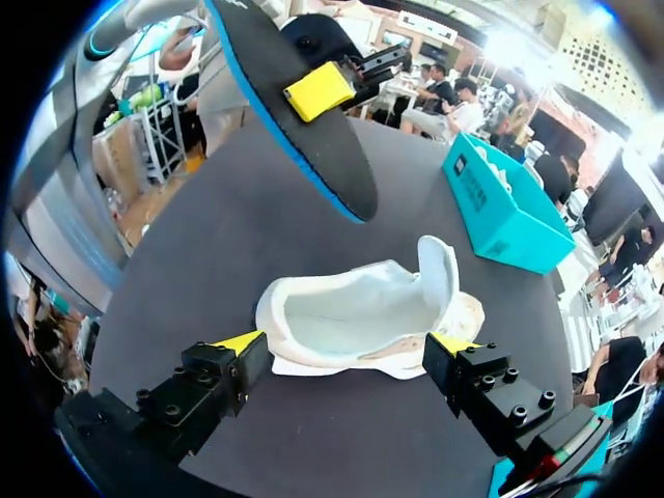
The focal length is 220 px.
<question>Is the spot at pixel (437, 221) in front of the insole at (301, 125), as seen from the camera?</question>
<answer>No.</answer>
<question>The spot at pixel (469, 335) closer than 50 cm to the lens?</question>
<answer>Yes.</answer>
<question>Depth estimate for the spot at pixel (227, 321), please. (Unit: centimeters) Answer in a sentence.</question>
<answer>The spot at pixel (227, 321) has a depth from the camera of 23.8 cm.</answer>
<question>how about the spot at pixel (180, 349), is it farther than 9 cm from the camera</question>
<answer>Yes.</answer>
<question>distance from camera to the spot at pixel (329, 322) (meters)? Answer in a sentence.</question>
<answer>The camera is separated from the spot at pixel (329, 322) by 0.227 m.</answer>
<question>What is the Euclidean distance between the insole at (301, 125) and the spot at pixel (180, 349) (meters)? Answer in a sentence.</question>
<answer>As the crow flies, the insole at (301, 125) to the spot at pixel (180, 349) is 0.284 m.</answer>
